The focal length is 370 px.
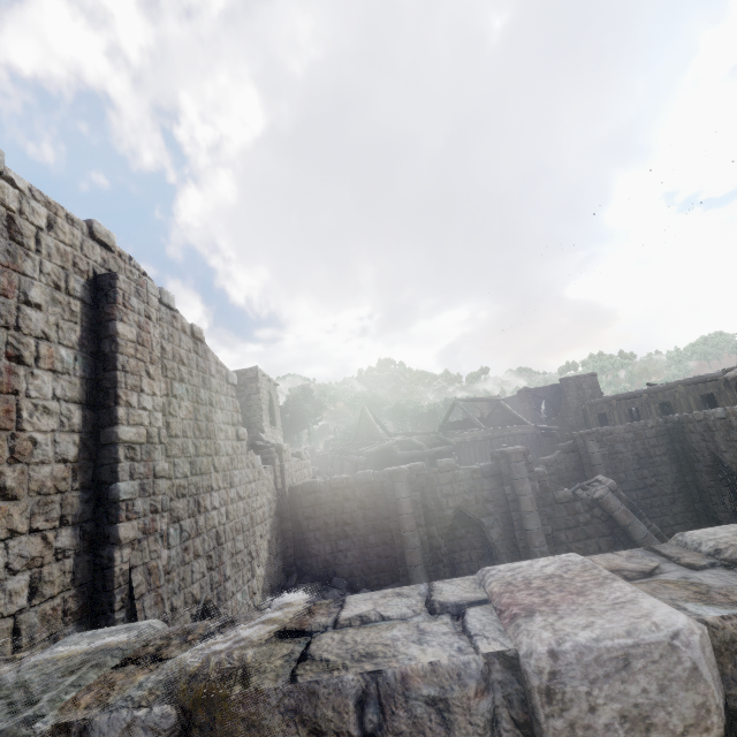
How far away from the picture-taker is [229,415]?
472 inches

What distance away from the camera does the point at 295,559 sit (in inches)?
579

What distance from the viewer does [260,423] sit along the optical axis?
2692cm

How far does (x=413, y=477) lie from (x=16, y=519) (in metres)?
12.1

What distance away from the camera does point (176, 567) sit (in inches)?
314

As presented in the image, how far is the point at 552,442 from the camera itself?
38.6 m

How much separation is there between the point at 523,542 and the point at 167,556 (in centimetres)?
1217

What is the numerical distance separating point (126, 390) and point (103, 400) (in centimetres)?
38

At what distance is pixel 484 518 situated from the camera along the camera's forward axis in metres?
14.5

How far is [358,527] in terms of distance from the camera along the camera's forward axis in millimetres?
14820

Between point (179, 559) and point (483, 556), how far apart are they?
36.8 feet

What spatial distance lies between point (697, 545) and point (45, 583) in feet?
24.1

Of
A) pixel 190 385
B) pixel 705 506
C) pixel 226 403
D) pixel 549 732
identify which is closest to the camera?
pixel 549 732

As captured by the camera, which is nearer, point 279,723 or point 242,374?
point 279,723

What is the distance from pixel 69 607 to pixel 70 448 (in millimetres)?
2333

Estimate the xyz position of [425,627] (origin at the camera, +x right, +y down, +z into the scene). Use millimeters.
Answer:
(237, 1076, 1534)

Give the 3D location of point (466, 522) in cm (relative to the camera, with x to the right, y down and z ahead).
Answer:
(395, 617, 1478)

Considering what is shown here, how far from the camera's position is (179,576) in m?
8.01

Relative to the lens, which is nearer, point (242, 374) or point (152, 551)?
point (152, 551)

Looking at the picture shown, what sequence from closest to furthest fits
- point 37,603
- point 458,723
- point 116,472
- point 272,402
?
1. point 458,723
2. point 37,603
3. point 116,472
4. point 272,402

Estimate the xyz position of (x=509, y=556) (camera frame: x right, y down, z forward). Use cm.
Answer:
(542, 723, 1415)

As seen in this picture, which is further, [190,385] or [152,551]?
[190,385]

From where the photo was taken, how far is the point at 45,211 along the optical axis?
247 inches
